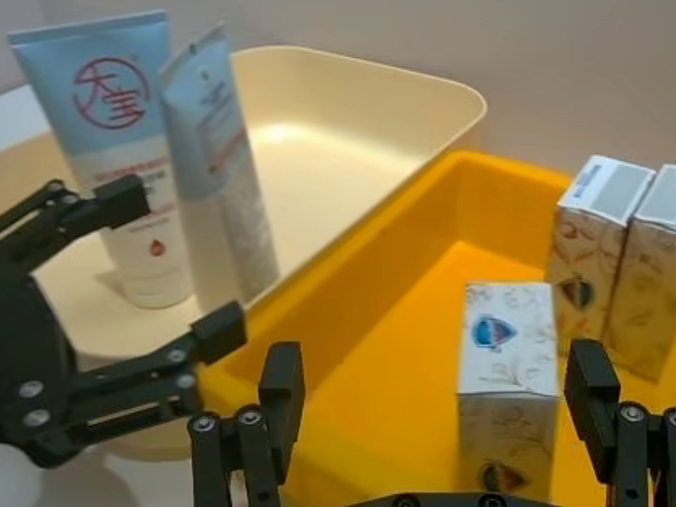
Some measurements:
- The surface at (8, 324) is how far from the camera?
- Close to 21.5 cm.
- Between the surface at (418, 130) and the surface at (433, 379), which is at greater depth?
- the surface at (418, 130)
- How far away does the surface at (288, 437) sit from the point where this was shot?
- 15.2 cm.
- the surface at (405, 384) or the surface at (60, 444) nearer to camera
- The closer one is the surface at (60, 444).
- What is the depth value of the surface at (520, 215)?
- Its depth is about 40.9 cm.
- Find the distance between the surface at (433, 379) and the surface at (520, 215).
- 12.7 cm or so.
